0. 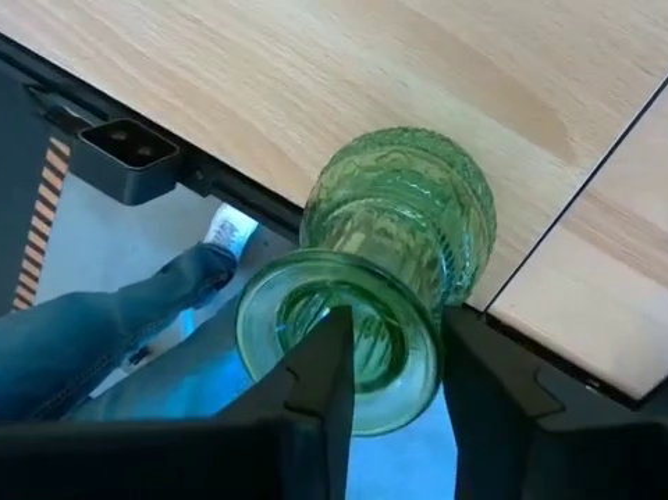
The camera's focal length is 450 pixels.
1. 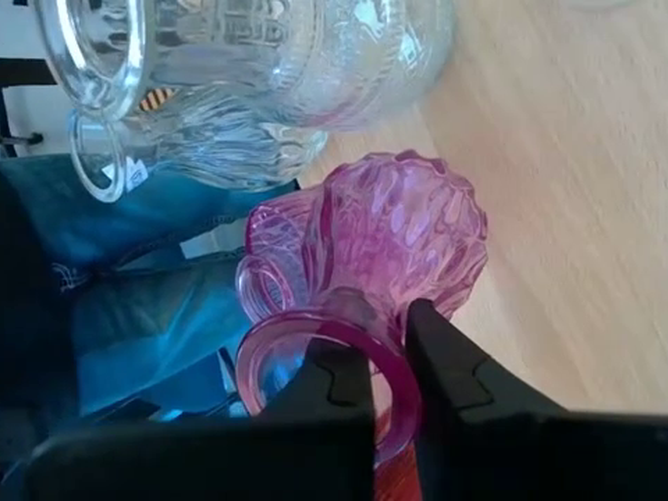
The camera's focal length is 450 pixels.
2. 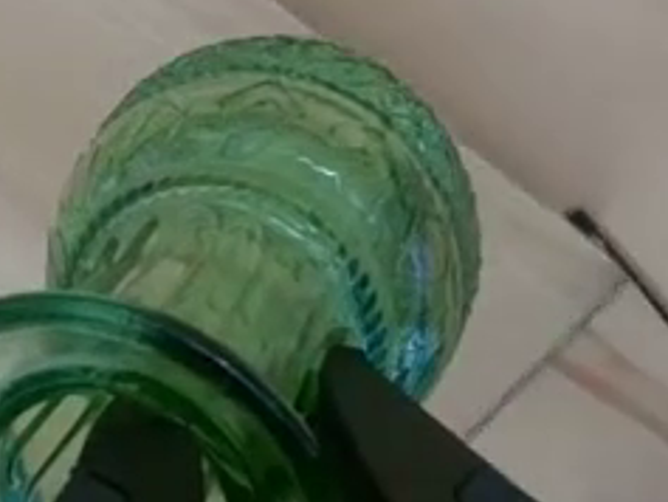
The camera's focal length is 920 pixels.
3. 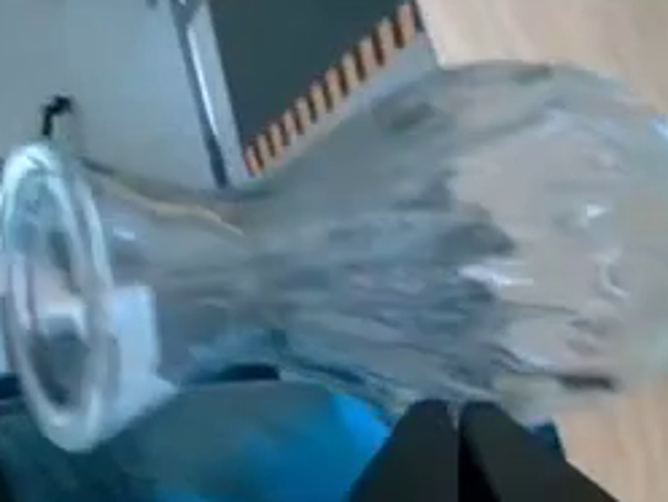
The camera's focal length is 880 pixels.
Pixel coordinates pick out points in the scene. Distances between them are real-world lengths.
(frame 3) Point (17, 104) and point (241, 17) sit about 168.4 cm from each other.
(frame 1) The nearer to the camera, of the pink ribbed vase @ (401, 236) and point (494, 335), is the pink ribbed vase @ (401, 236).
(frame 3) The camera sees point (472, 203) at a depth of 15.3 cm.
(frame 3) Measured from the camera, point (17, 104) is 348.4 cm away.
